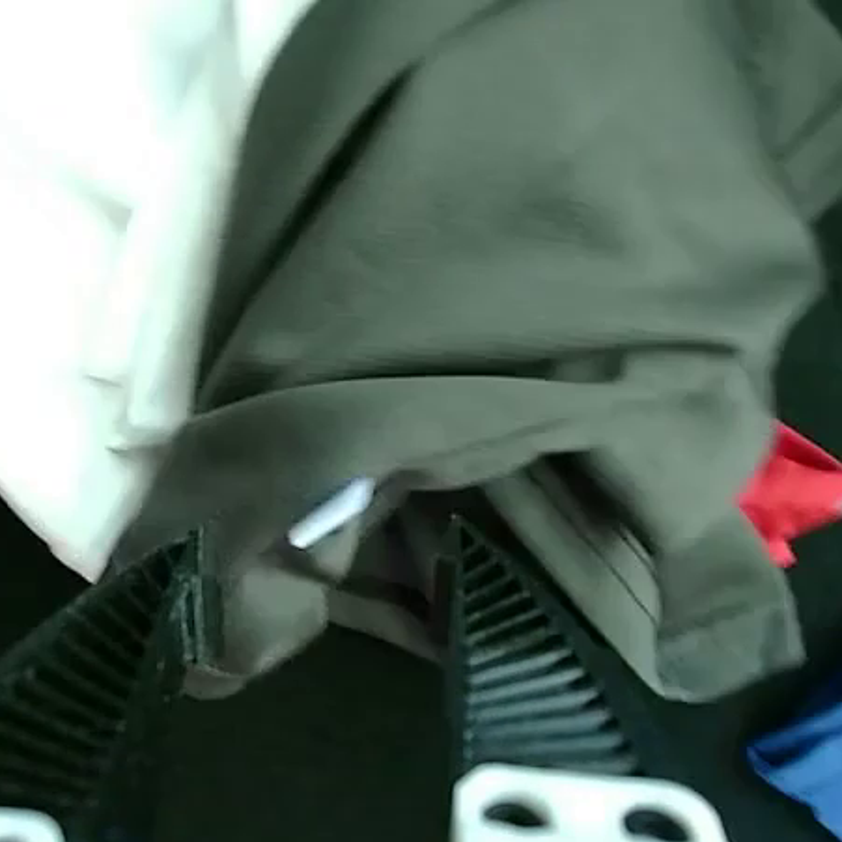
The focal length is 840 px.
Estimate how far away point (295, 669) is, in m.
0.263
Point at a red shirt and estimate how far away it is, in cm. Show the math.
Location: (803, 495)
Edge pixels: (750, 520), (835, 459)
Apparent size = √((835 - 750)² + (520 - 459)²) = 105 px
Physical size ≈ 2.7 cm
Depth = focal length × physical size / apparent size = 840 × 2.7 / 105 = 21.6 cm
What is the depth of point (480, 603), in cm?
11.0
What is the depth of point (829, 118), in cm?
22.6
